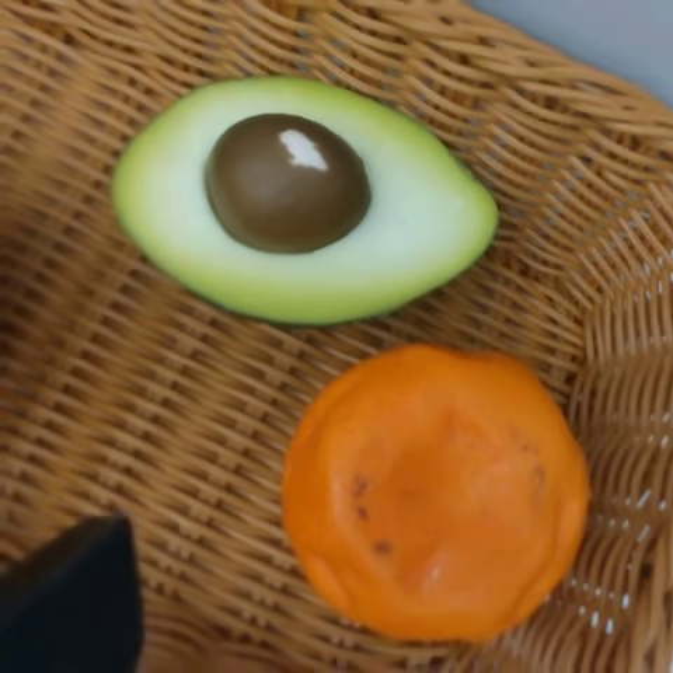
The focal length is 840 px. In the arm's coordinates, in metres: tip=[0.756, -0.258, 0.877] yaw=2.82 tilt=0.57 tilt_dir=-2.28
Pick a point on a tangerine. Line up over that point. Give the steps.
Tangerine: pixel (433, 491)
Spot straight below the gripper: (397, 524)
Error right in the picture ≈ 0.008 m
Error up in the picture ≈ 0.007 m
Picture right, in the arm's axes = (cos(yaw), sin(yaw)) = (cos(2.82), sin(2.82)) = (-0.949, 0.316)
Picture up, in the arm's axes = (-sin(yaw), cos(yaw)) = (-0.316, -0.949)
Move = error right * picture right + error up * picture up = 0.008 * (-0.949, 0.316) + 0.007 * (-0.316, -0.949) = (-0.010, -0.004) m
Target = tip + move = (0.756, -0.258) + (-0.010, -0.004) = (0.746, -0.262) m
Length of the move = sqrt((-0.010)^2 + (-0.004)^2) = 0.011 m
Lined up before the move (within 0.02 m)? 0.011 < 0.02, so yes
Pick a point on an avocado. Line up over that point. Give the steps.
Avocado: pixel (303, 198)
Spot straight below the gripper: (397, 524)
Error right in the picture ≈ -0.021 m
Error up in the picture ≈ 0.074 m
Picture right, in the arm's axes = (cos(yaw), sin(yaw)) = (cos(2.82), sin(2.82)) = (-0.949, 0.316)
Picture up, in the arm's axes = (-sin(yaw), cos(yaw)) = (-0.316, -0.949)
Move = error right * picture right + error up * picture up = -0.021 * (-0.949, 0.316) + 0.074 * (-0.316, -0.949) = (-0.003, -0.077) m
Target = tip + move = (0.756, -0.258) + (-0.003, -0.077) = (0.753, -0.335) m
Length of the move = sqrt((-0.003)^2 + (-0.077)^2) = 0.077 m
Lined up before the move (within 0.02 m)? 0.077 >= 0.02, so no
